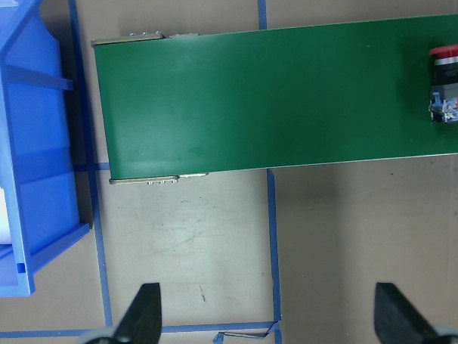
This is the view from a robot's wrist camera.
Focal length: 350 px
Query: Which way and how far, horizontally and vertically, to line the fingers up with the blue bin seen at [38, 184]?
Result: 9.4 inches to the left, then 0.4 inches up.
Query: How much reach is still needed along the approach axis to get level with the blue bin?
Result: About 8.8 inches.
